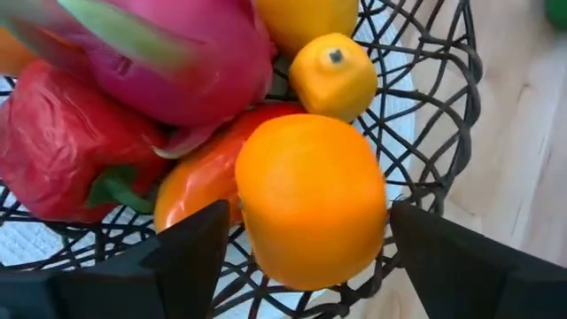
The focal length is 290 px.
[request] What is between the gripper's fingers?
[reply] A round orange fruit
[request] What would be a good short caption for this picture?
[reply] Colourful produce in a dark wire basket
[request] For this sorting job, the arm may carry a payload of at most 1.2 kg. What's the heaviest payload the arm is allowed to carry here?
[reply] 1.2 kg
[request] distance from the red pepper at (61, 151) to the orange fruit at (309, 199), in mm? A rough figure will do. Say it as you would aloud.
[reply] one hundred seventeen millimetres
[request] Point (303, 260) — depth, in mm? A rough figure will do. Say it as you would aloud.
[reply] one hundred five millimetres
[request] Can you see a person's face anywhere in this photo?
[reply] No, there is no face in view.
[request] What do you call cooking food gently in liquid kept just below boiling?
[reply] Simmering
